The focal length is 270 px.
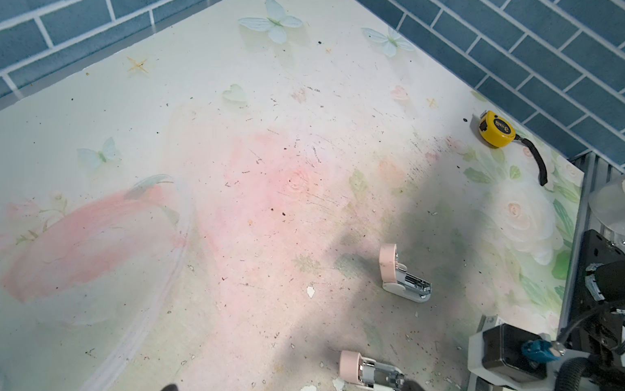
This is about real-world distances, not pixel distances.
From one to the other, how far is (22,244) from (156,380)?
0.611 feet

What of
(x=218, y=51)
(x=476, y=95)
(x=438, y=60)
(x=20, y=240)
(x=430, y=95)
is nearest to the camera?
(x=20, y=240)

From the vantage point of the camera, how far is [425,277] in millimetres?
365

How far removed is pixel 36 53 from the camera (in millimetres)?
343

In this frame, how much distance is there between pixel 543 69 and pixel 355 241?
20.30 inches

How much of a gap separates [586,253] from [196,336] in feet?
1.946

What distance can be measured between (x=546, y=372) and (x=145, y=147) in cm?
44.0

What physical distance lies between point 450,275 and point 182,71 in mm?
467

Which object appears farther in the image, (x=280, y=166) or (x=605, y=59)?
(x=605, y=59)

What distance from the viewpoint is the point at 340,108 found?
0.474 metres

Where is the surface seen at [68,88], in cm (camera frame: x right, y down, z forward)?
(-31.2, -12.7, 34.4)

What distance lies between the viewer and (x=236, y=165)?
362 mm

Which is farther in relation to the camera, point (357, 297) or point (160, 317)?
point (357, 297)

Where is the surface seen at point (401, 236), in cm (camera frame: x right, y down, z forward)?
(12.2, 5.6, 38.6)

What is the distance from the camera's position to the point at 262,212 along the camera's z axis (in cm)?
34.0

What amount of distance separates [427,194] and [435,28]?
0.399m

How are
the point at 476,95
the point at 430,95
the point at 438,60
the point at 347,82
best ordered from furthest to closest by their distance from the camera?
the point at 438,60
the point at 476,95
the point at 430,95
the point at 347,82

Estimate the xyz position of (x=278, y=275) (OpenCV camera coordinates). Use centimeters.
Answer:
(-4.0, 8.8, 30.7)

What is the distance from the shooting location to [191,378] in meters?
0.232

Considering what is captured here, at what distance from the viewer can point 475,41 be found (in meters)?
0.627

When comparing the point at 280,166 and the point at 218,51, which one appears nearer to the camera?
the point at 280,166

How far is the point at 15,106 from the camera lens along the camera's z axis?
31.1 cm

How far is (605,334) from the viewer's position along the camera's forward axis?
1.275 ft
